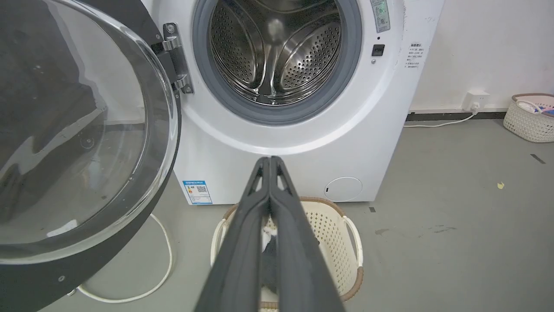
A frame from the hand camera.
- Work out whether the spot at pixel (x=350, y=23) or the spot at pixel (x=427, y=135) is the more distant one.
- The spot at pixel (x=427, y=135)
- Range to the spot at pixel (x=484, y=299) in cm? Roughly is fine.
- 47 centimeters
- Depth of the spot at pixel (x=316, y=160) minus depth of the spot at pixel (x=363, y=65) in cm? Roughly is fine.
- 13 centimeters
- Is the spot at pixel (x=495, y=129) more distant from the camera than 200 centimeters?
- Nope
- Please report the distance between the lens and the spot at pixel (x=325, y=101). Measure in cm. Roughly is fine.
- 49 centimeters
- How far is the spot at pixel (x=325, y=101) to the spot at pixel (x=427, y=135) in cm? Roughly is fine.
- 81 centimeters
